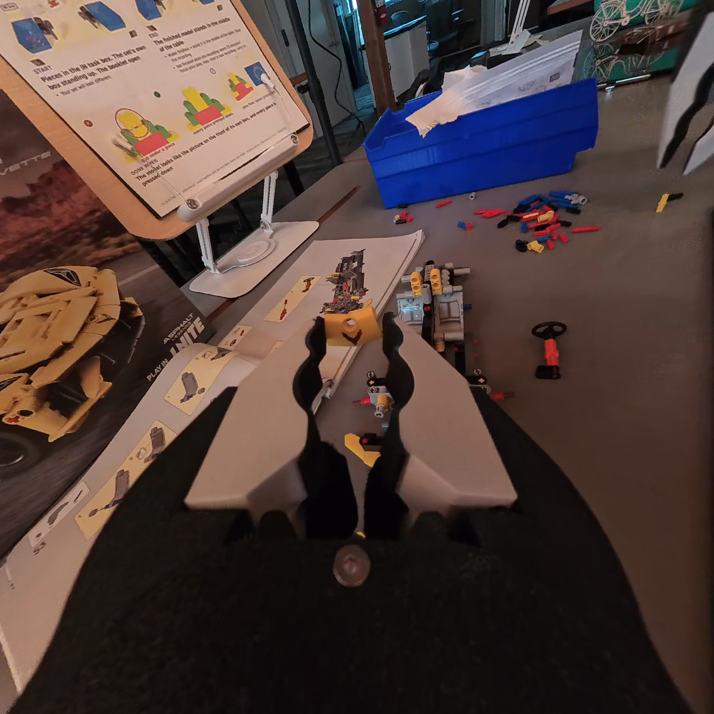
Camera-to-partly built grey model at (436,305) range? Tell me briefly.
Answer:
About 0.264 metres.
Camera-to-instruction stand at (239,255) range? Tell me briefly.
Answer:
About 0.542 metres.
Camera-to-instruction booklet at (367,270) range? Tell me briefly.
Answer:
About 0.394 metres.
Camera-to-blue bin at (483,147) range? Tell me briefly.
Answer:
About 0.405 metres.
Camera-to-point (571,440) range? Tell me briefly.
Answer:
About 0.191 metres.
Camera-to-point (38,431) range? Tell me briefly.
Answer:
About 0.270 metres.
